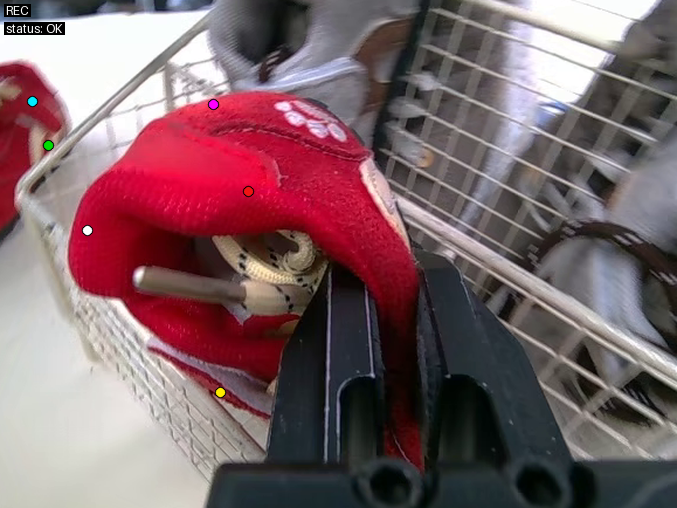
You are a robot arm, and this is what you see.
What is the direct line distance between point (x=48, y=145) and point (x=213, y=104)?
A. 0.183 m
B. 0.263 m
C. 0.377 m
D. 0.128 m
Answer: B. 0.263 m
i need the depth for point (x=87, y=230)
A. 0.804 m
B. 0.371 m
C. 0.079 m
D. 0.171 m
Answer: C. 0.079 m
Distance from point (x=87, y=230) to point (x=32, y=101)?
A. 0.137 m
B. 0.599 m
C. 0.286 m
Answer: C. 0.286 m
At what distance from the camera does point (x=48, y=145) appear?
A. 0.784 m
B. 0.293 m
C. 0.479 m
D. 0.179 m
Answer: B. 0.293 m
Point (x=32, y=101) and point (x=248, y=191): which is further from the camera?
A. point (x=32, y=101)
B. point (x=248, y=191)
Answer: A. point (x=32, y=101)
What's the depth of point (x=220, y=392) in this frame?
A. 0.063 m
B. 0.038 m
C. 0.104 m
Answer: C. 0.104 m
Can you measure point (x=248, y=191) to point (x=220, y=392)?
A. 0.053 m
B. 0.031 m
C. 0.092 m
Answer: A. 0.053 m
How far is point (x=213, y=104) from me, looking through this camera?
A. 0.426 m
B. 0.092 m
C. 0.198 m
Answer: B. 0.092 m
